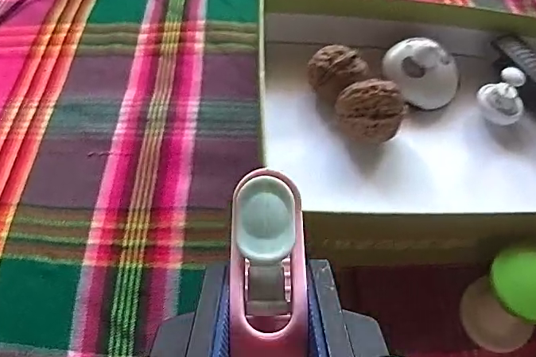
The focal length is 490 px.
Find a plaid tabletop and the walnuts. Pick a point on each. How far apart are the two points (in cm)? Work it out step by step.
Plaid tabletop: pixel (75, 168), depth ≈ 20.9 cm
Walnuts: pixel (357, 92), depth ≈ 21.2 cm
Offset across the image ≈ 13.0 cm
Depth offset = 21.2 - 20.9 = 0.3 cm
Total distance = sqrt(offset across the image^2 + depth offset^2) = sqrt(13.0^2 + 0.3^2) = 13.0 cm
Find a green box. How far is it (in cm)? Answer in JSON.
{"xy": [504, 227], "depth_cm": 16.2}
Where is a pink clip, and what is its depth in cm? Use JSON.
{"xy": [267, 263], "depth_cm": 10.9}
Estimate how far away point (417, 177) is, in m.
0.21
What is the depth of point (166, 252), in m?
0.18
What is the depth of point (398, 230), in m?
0.16
